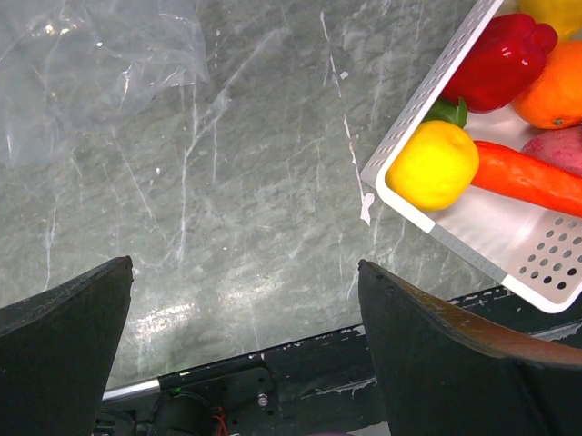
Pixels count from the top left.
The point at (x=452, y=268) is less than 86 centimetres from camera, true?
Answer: yes
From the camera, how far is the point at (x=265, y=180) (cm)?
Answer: about 39.4 centimetres
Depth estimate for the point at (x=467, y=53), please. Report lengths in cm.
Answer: about 33.9 centimetres
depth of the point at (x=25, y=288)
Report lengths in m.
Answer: about 0.380 metres
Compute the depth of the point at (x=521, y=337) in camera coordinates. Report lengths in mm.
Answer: about 84 millimetres
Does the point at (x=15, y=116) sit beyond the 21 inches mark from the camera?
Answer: no
